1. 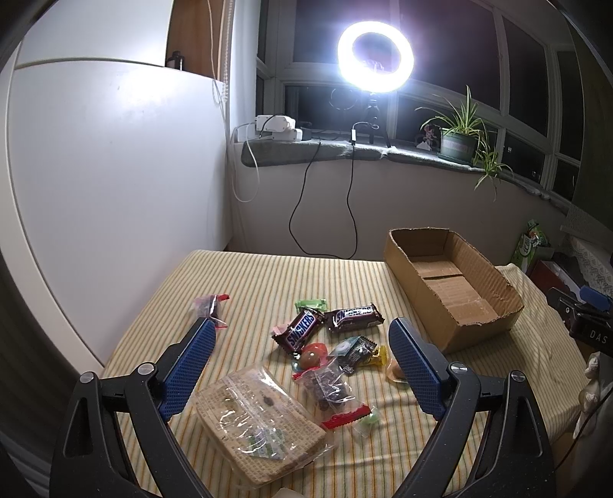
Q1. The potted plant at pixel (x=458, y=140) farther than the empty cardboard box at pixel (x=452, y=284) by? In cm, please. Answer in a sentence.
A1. Behind the empty cardboard box at pixel (x=452, y=284), at a greater camera distance, sits the potted plant at pixel (x=458, y=140), by 21.9 cm.

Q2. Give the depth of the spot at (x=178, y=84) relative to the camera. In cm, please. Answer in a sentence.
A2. The estimated depth of the spot at (x=178, y=84) from the camera is 33.5 cm.

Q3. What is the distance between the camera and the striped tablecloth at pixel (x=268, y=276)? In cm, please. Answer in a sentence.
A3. Measured from the camera, the striped tablecloth at pixel (x=268, y=276) is 40.0 cm away.

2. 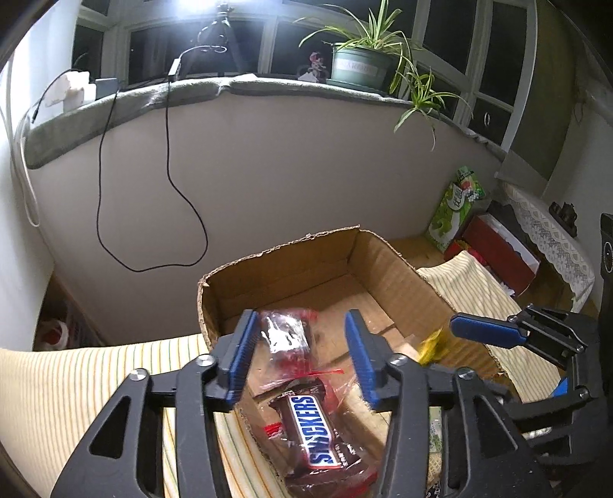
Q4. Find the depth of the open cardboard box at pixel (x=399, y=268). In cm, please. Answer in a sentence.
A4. The open cardboard box at pixel (x=399, y=268) lies at roughly 20.7 cm from the camera.

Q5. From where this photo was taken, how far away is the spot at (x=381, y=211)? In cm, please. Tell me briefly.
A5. The spot at (x=381, y=211) is at a depth of 62.7 cm.

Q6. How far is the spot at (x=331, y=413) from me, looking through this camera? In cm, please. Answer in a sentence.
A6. The spot at (x=331, y=413) has a depth from the camera of 13.5 cm.

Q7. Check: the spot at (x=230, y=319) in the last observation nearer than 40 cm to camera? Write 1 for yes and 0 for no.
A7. 1

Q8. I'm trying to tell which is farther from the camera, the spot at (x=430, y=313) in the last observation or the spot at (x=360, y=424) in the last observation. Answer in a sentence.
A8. Comparing the spot at (x=430, y=313) in the last observation with the spot at (x=360, y=424) in the last observation, the object at greater depth is the spot at (x=430, y=313) in the last observation.

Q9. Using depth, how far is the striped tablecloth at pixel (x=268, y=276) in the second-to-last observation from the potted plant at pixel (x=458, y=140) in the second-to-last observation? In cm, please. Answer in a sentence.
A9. The vector from the striped tablecloth at pixel (x=268, y=276) in the second-to-last observation to the potted plant at pixel (x=458, y=140) in the second-to-last observation has a length of 74.5 cm.

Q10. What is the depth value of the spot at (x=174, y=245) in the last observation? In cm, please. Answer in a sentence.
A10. The picture puts the spot at (x=174, y=245) in the last observation at a depth of 44.1 cm.

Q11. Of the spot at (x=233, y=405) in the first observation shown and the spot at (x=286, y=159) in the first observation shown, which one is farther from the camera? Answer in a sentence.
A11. Measured from the camera, the farther of the spot at (x=286, y=159) in the first observation shown and the spot at (x=233, y=405) in the first observation shown is the spot at (x=286, y=159) in the first observation shown.

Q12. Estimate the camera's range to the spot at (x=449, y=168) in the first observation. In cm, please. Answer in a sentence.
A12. The depth of the spot at (x=449, y=168) in the first observation is 60.7 cm.

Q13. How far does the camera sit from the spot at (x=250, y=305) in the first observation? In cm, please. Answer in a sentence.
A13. From where the picture was taken, the spot at (x=250, y=305) in the first observation is about 34.0 cm away.

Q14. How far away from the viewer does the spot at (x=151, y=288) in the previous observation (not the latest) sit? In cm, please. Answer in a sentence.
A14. The spot at (x=151, y=288) in the previous observation (not the latest) sits 36.1 cm from the camera.

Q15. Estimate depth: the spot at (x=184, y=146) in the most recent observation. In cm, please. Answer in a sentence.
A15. The depth of the spot at (x=184, y=146) in the most recent observation is 32.9 cm.

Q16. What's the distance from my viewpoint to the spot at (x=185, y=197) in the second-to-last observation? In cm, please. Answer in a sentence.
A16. The spot at (x=185, y=197) in the second-to-last observation appears at a camera distance of 46.3 cm.

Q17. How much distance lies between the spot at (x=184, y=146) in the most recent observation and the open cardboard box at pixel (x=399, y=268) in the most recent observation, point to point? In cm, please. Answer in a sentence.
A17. The estimated distance from the open cardboard box at pixel (x=399, y=268) in the most recent observation to the spot at (x=184, y=146) in the most recent observation is 36.8 cm.

